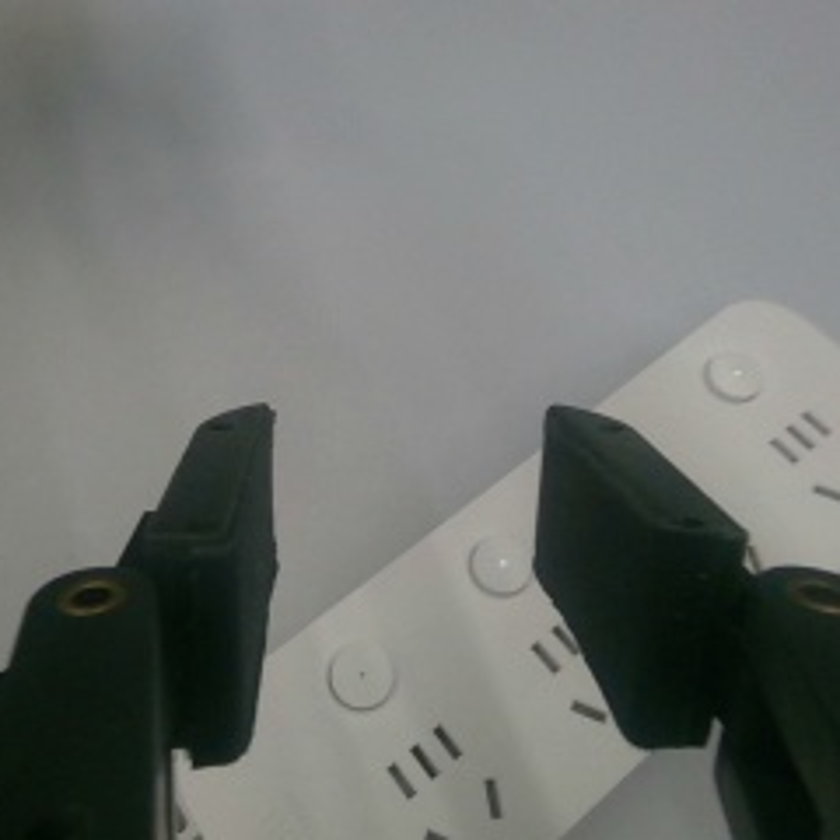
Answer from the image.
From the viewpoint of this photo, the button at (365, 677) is 0.171 meters away.
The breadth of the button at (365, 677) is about 0.014 meters.
